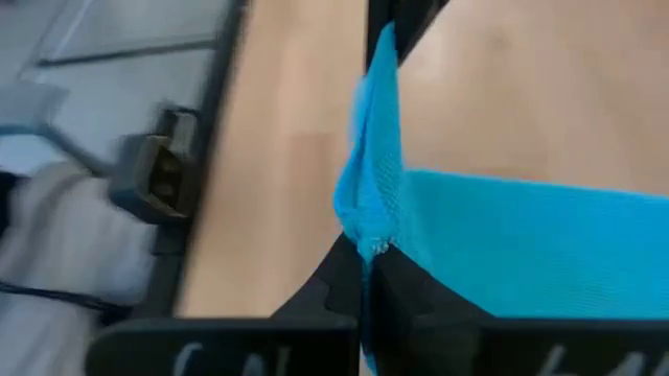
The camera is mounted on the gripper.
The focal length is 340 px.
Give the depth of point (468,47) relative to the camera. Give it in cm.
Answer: Its depth is about 28 cm.
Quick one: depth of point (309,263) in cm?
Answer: Around 21 cm.
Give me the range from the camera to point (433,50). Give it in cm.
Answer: It's roughly 28 cm from the lens.
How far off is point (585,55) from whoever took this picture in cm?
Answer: About 25 cm.
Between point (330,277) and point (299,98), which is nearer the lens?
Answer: Closer: point (330,277)
